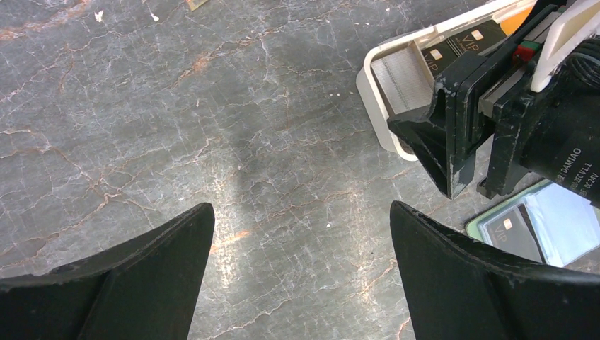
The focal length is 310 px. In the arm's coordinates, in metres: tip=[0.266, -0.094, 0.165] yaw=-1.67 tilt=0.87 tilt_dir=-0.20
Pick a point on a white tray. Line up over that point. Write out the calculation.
White tray: pixel (376, 92)
Going straight down, the gripper lands at: (283, 186)
Offset right in the image ~ 0.083 m
Offset up in the image ~ 0.087 m
Image right, in the arm's axes = (cos(yaw), sin(yaw)) = (cos(-1.67), sin(-1.67)) = (-0.099, -0.995)
Image up, in the arm's axes = (-sin(yaw), cos(yaw)) = (0.995, -0.099)
Move = offset right * image right + offset up * image up = 0.083 * (-0.099, -0.995) + 0.087 * (0.995, -0.099) = (0.078, -0.091) m
Target = tip + move = (0.266, -0.094) + (0.078, -0.091) = (0.344, -0.185) m
Length of the move = sqrt(0.078**2 + (-0.091)**2) = 0.120 m
Lined up before the move (within 0.02 m)? 0.120 >= 0.02, so no
